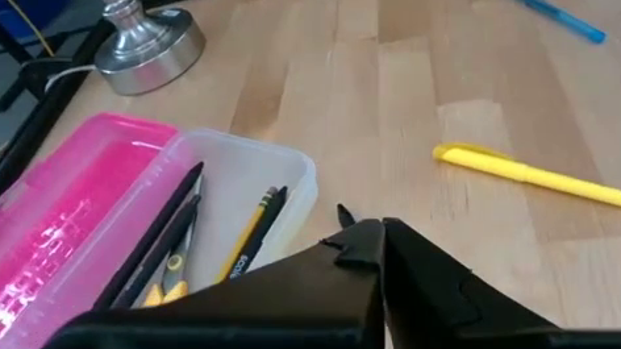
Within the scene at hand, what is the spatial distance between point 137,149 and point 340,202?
8.77 inches

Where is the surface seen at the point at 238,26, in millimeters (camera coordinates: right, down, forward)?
(-89, -183, 530)

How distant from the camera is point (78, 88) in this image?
1.798 feet

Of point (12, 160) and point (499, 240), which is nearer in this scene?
point (499, 240)

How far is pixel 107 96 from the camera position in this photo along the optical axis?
1.688 feet

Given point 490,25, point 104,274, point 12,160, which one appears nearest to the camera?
point 104,274

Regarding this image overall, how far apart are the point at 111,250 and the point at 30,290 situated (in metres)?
0.09

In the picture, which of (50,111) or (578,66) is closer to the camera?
(578,66)

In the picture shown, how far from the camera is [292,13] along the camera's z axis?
0.51m

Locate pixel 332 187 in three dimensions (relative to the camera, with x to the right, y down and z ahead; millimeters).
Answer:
(17, 10, 323)

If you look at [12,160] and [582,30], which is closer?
[582,30]

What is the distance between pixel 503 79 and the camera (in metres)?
0.34

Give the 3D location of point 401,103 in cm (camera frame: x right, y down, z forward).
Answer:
(7.8, -6.0, 35.9)

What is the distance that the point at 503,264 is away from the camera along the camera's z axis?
0.25 metres

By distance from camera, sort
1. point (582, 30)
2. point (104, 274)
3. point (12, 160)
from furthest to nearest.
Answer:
point (12, 160) > point (582, 30) > point (104, 274)

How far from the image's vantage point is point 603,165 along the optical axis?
267 millimetres

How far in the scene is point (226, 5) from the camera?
0.58m

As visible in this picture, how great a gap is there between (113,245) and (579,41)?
403 millimetres

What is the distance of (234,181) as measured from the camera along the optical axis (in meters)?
0.35

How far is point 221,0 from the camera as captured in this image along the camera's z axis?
1.947ft

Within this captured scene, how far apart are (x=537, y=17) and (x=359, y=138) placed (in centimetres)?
20.5

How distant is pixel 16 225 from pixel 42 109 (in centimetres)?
18.1

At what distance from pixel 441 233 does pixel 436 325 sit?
0.22 metres
